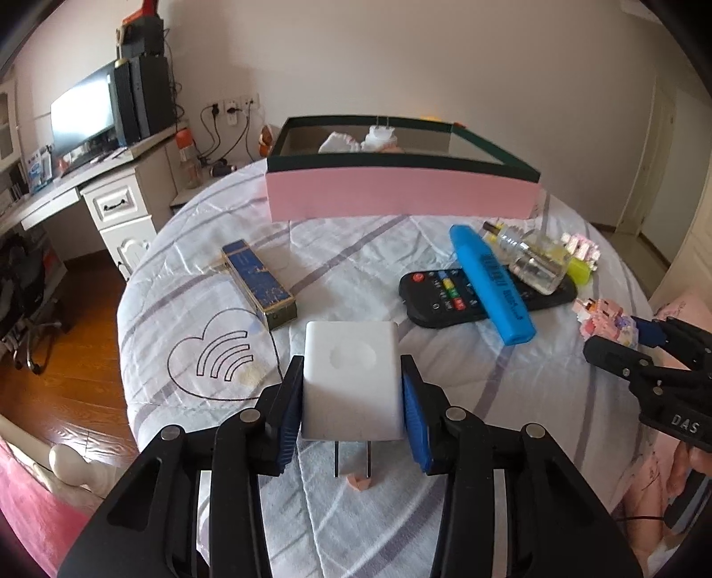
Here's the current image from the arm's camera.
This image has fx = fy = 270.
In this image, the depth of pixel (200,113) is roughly 95.1 cm.
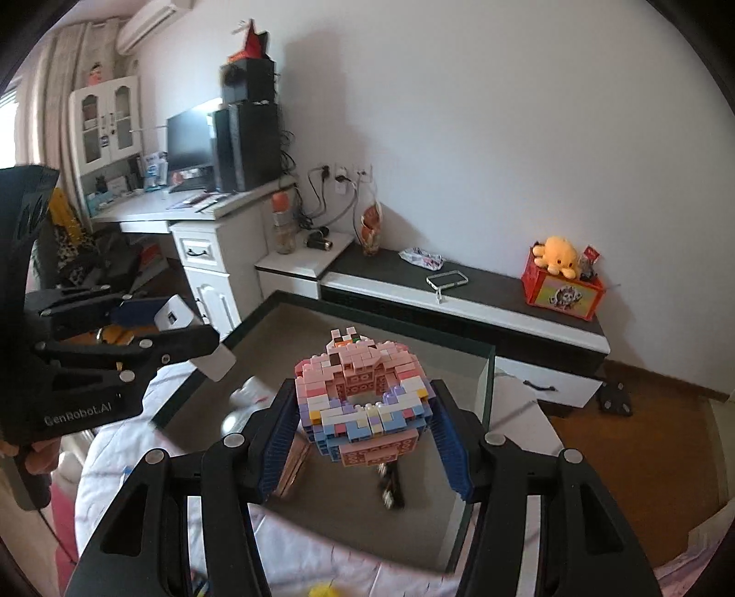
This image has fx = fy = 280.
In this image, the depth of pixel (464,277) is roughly 108.8 cm.
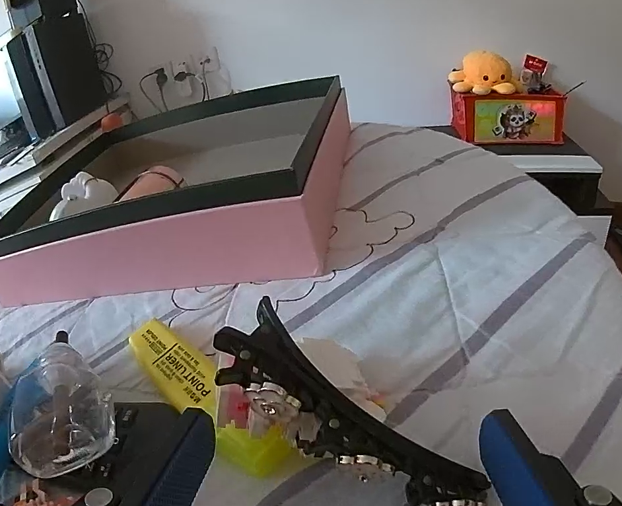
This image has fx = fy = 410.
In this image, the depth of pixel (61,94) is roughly 100.5 cm.
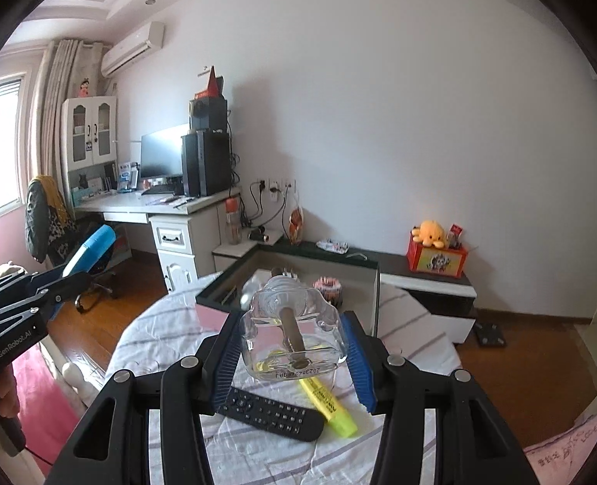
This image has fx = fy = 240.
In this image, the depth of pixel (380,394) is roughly 6.2 cm.
